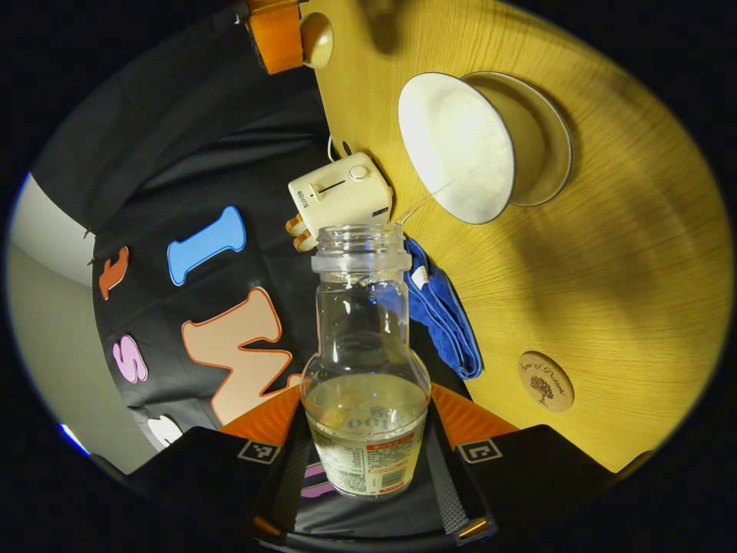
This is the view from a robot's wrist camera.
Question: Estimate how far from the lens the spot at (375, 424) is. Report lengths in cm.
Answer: 8.3 cm

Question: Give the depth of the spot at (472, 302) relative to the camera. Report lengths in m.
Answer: 0.324 m

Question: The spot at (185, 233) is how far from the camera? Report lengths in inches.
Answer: 21.7 in

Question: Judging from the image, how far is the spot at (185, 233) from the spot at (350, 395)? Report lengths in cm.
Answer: 72.1 cm

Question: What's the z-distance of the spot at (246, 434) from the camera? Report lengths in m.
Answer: 0.073 m

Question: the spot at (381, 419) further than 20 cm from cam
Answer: nope

